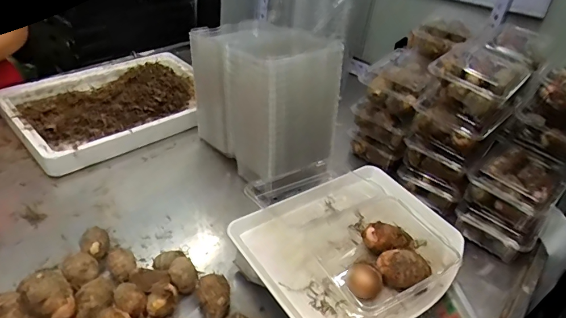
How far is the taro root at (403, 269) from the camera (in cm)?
50.9
